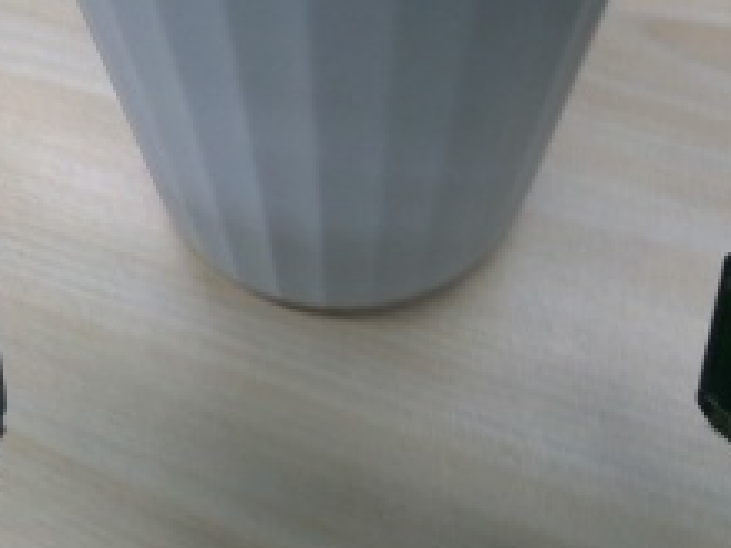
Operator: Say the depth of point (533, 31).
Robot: 9.1 cm.
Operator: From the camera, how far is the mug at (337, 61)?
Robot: 8.4 cm.
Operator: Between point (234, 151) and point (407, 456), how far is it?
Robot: 6.7 cm.
